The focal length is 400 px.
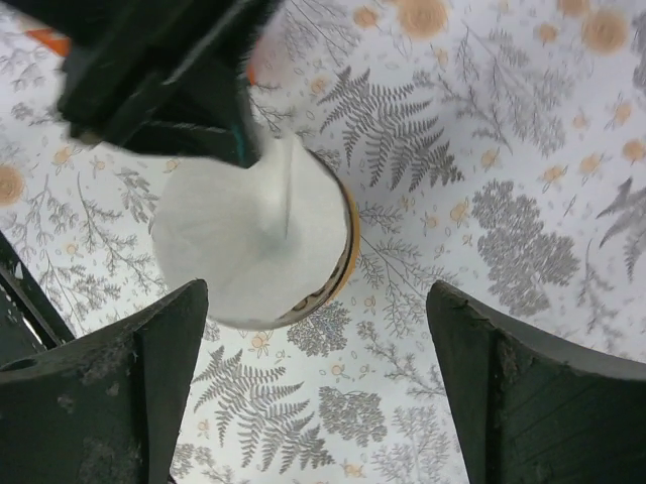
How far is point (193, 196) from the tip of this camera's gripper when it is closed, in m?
0.109

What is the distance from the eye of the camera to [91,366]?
7.5 cm

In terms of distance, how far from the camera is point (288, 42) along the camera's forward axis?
0.387 meters

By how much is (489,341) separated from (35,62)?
496mm

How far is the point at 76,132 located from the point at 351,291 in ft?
0.913

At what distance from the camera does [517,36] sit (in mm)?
376

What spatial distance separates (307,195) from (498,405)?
0.498 feet

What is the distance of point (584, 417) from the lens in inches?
2.46

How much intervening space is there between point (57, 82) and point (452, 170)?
406mm

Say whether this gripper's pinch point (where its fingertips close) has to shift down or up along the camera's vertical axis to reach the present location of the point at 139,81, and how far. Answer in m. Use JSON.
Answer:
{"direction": "up", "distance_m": 0.076}

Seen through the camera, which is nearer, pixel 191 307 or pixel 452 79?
pixel 191 307

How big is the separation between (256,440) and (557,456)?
363mm

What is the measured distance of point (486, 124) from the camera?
0.377 meters

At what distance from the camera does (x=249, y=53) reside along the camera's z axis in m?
0.145

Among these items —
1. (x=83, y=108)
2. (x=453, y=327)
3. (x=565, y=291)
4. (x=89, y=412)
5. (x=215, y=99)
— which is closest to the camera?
(x=89, y=412)

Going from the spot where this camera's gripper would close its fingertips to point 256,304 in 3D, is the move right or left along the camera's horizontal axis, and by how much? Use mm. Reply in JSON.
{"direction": "left", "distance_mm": 33}

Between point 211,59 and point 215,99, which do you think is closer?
point 211,59

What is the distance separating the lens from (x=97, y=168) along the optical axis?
0.395m

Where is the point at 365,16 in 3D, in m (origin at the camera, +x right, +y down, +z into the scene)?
(0.044, -0.222, 0.384)

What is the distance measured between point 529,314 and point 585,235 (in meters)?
0.092

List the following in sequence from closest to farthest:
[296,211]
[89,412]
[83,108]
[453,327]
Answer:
[89,412] → [453,327] → [83,108] → [296,211]

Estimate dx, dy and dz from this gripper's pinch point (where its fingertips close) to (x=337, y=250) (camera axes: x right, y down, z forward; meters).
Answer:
(0.011, -0.014, 0.061)

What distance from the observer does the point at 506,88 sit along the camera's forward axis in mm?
376

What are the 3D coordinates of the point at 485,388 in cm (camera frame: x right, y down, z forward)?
(4.1, 3.7, 9.9)

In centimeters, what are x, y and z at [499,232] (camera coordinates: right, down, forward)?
(16.9, -1.0, 37.5)

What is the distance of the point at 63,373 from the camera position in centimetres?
6.9

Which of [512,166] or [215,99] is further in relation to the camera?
[512,166]
